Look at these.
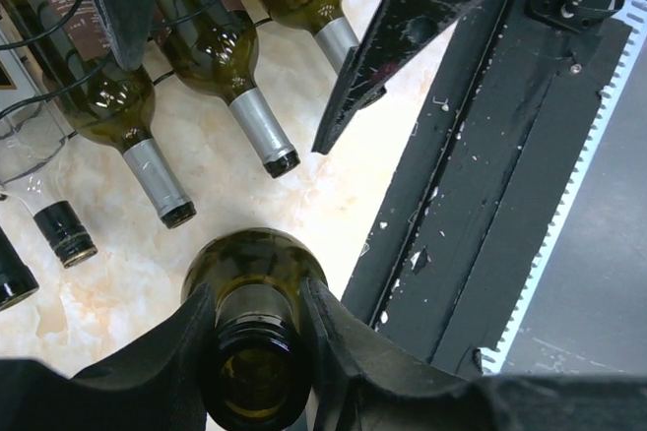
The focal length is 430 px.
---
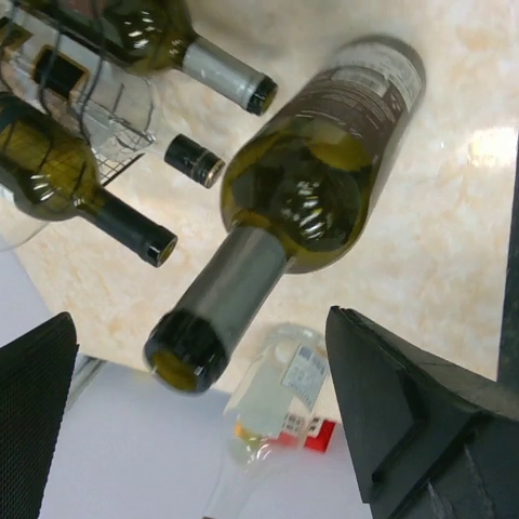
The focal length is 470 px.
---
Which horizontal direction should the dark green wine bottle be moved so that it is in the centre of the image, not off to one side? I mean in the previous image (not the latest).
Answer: Right.
